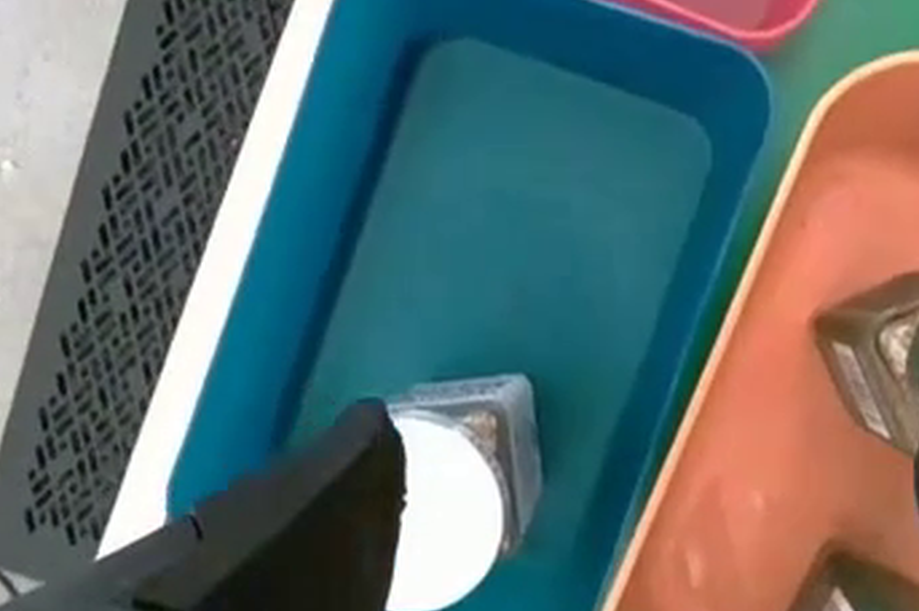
Tool tip moves 8 centimetres along its heading. Still short of the blue bin at (518, 154) afterwards?
a. Yes
b. No
-> a
Does the blue bin at (518, 154) lie on the left-hand or right-hand side of the gripper?
a. left
b. right
-> a
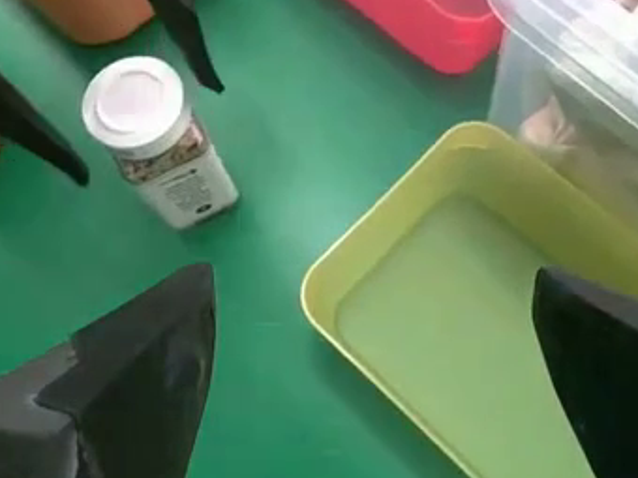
Tool tip moves 40 centimetres along its heading. Still short of the yellow tray at (468, 312) afterwards?
a. No
b. Yes
-> a
Does the yellow tray at (468, 312) lie on the left-hand or right-hand side of the gripper?
a. left
b. right
-> b
